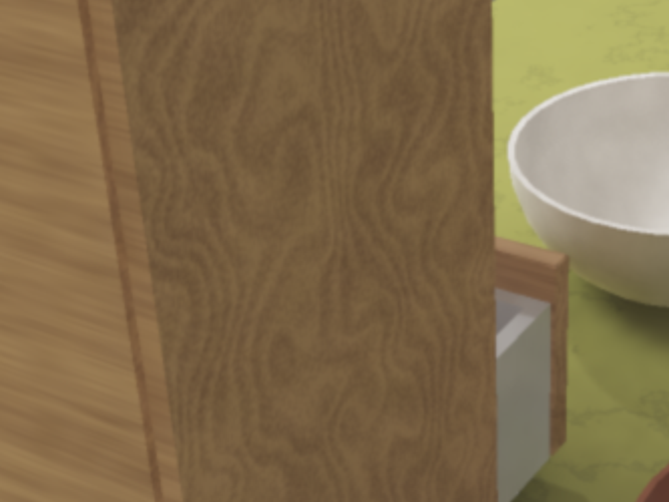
Any idea how far the spot at pixel (318, 498) is from the spot at pixel (5, 239) in cm? Answer: about 14.1 cm
Any idea how far the spot at pixel (657, 119) is from the spot at pixel (605, 185) in cm? Answer: about 4.7 cm
Any idea how far the spot at pixel (595, 378) is from the spot at pixel (77, 488) in cm? Answer: about 39.3 cm
The spot at pixel (318, 498): how much farther than the spot at pixel (5, 239) in cm? Answer: about 8.1 cm
Is the spot at pixel (657, 119) set back farther from the camera than the spot at pixel (77, 488)? Answer: yep
how far away is the spot at pixel (115, 294) from the camera in this shot
Measure in cm. Answer: about 44.3 cm
